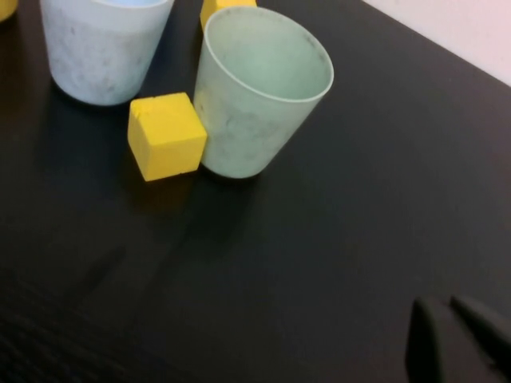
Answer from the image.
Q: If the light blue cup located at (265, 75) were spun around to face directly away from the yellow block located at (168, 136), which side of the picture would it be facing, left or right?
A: Right
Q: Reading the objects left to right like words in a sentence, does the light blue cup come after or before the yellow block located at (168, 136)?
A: After
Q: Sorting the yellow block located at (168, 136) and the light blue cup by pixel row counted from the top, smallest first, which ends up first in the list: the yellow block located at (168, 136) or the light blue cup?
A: The light blue cup
